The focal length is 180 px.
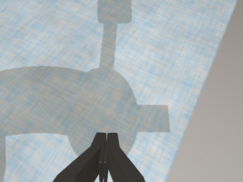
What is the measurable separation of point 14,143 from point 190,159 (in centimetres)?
75.5

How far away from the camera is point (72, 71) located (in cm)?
19.4

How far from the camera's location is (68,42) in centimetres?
21.0

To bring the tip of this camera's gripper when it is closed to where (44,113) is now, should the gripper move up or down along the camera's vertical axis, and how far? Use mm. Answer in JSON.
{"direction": "up", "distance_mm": 19}

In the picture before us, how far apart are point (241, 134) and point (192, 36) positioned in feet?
2.602

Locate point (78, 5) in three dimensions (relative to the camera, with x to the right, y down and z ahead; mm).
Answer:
(-55, -110, 235)

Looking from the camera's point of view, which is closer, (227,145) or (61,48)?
(61,48)

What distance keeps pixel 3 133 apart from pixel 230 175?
2.811 feet

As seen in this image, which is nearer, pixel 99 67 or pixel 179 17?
pixel 99 67

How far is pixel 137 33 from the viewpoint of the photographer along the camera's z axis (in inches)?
8.58

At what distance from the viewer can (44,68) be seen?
0.195 meters

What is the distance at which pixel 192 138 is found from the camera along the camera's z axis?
2.633 feet

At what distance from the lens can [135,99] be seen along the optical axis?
183 mm

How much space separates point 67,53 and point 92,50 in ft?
0.094

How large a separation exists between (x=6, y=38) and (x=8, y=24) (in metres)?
0.022

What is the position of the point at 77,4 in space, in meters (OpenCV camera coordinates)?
(-0.057, -0.113, 0.236)

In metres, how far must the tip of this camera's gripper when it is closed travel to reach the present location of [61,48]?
0.125

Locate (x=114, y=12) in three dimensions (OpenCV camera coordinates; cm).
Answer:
(-0.9, -10.1, 23.2)

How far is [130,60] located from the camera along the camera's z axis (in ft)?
0.662

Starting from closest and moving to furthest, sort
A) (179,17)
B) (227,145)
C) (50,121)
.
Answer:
(50,121), (179,17), (227,145)

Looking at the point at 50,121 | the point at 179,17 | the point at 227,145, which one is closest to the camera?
the point at 50,121

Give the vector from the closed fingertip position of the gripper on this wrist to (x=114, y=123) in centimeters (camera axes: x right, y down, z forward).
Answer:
(0.5, -1.0, 3.0)

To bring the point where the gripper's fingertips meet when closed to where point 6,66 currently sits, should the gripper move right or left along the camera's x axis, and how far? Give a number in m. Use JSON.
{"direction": "left", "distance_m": 0.112}

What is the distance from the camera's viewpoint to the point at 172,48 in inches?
8.26

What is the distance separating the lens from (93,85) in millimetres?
188

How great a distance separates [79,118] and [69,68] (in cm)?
5.8

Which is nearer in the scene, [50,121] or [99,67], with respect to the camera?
[50,121]
